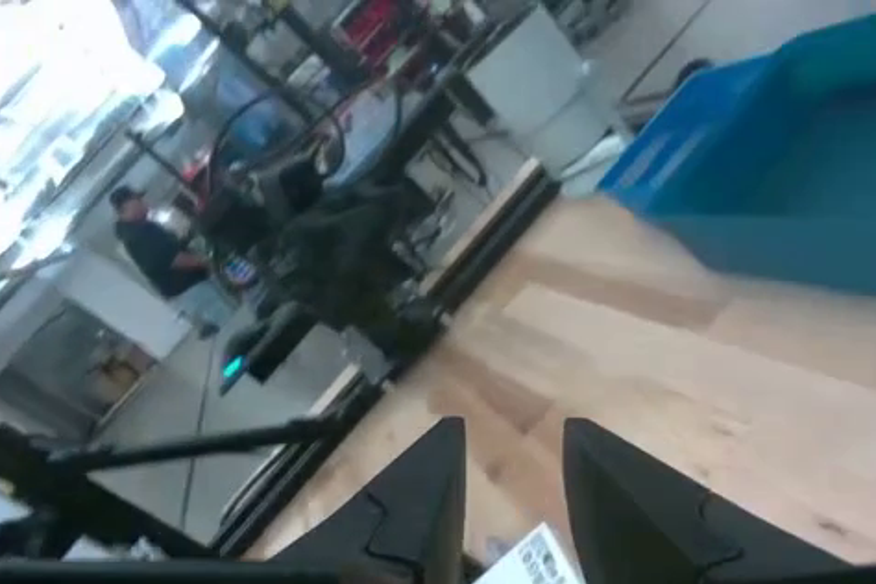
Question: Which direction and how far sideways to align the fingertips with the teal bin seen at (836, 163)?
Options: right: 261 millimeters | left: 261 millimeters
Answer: right: 261 millimeters

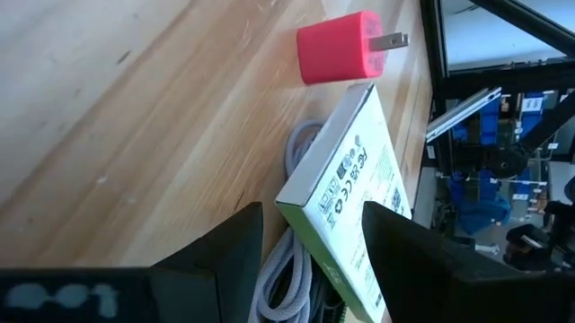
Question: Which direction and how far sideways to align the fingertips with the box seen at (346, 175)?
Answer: Right: 15 millimeters.

